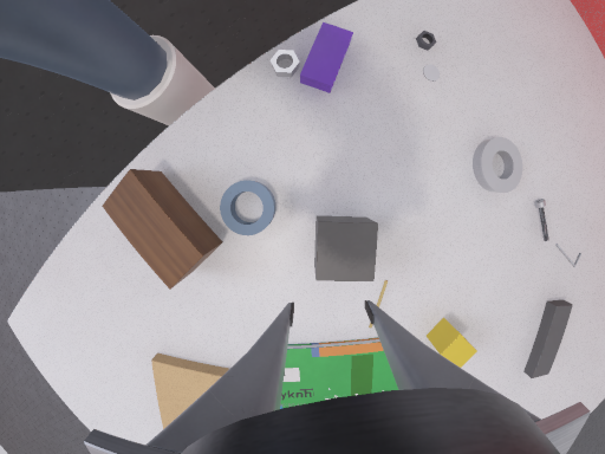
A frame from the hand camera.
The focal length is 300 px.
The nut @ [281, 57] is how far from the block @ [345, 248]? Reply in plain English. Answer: Looks like 202mm.
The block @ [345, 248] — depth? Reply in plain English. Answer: That's 250mm.
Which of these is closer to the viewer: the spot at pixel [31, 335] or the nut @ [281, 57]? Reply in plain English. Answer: The closer one is the nut @ [281, 57].
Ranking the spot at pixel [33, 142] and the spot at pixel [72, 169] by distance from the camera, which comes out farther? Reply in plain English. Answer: The spot at pixel [72, 169] is the farther one.
